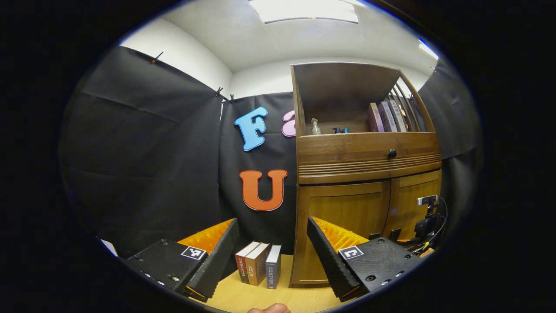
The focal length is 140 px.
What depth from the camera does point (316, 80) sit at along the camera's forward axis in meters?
0.579

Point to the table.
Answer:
(261, 297)

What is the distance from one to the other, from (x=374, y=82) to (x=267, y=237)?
1.259m

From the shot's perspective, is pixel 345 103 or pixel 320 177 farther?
pixel 345 103

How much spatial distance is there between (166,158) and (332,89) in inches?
38.15

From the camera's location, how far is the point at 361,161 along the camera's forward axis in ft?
1.064

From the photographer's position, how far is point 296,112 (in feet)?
1.424

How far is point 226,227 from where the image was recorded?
11.7cm

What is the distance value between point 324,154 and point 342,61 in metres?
0.519

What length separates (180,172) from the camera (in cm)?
60.5

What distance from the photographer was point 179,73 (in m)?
0.489

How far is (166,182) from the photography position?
0.528m

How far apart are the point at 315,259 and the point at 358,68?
89.9 centimetres

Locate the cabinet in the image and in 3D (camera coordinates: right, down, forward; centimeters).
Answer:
[367,156], at (24.5, -0.4, 32.1)

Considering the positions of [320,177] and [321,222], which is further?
[320,177]

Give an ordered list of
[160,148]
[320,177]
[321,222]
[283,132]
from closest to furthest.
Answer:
[321,222]
[320,177]
[160,148]
[283,132]

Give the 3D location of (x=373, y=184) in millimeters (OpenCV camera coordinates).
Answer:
(259, 79, 302)

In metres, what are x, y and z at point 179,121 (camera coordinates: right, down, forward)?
(-0.544, -0.231, 0.611)

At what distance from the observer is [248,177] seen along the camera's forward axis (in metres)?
0.882
